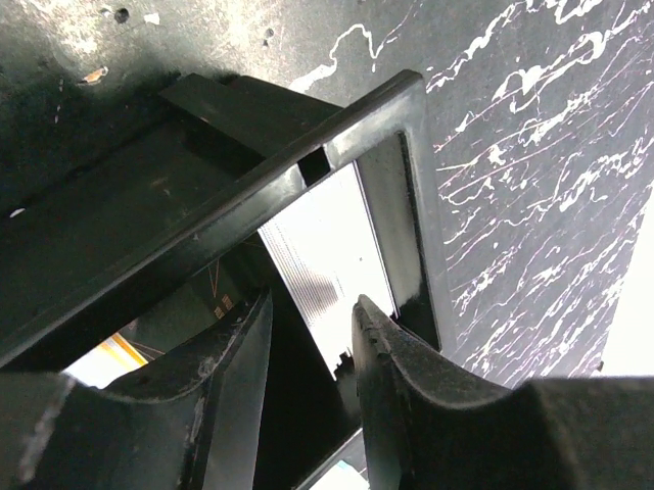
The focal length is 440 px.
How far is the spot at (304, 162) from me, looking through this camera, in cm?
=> 9.0 cm
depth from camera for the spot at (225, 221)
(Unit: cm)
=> 8.5 cm
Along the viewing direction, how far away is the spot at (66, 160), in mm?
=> 134 mm
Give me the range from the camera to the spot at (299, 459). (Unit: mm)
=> 157 mm
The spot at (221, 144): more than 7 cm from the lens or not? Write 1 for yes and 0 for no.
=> 1
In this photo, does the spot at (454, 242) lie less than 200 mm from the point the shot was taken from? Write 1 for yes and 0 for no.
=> 0
